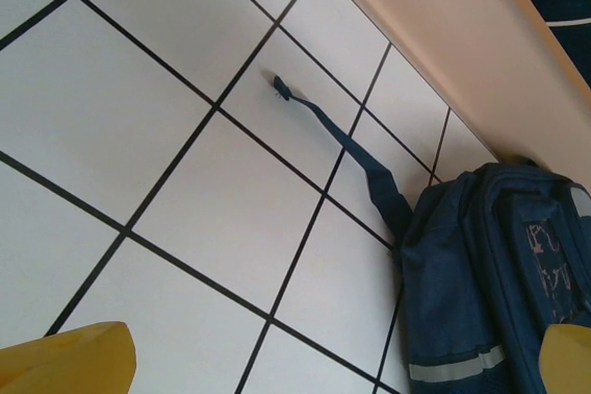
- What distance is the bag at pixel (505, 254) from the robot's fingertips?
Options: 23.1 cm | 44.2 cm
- 23.1 cm
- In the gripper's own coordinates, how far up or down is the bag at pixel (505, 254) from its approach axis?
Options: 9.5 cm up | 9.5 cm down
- 9.5 cm down
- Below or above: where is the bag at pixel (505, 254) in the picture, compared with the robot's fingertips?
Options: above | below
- above
